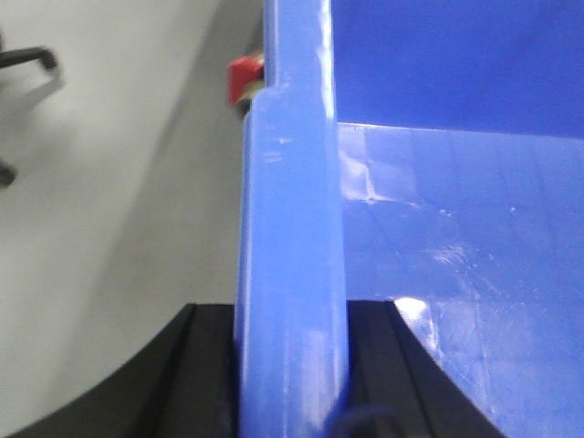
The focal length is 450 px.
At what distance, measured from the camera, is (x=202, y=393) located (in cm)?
8.2

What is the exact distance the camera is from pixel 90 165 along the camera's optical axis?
1.204 meters

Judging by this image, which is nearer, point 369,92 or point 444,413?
point 444,413

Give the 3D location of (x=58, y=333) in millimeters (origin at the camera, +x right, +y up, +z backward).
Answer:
(-513, -313, -1056)

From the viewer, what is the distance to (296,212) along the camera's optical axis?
111 mm

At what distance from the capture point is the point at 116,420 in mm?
68

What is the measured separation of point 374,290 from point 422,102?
0.410 ft

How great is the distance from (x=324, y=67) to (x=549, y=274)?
25.0cm

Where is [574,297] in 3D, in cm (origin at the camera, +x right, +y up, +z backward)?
(17.7, -6.0, -27.2)

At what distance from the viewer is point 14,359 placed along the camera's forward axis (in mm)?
1020

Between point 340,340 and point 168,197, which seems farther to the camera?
point 168,197

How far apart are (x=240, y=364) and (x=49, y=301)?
3.722ft

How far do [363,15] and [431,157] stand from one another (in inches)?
4.68

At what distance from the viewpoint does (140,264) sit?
1123mm

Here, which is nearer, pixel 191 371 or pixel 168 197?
pixel 191 371

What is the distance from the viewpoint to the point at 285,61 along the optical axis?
0.131 metres

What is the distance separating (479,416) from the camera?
0.072 meters
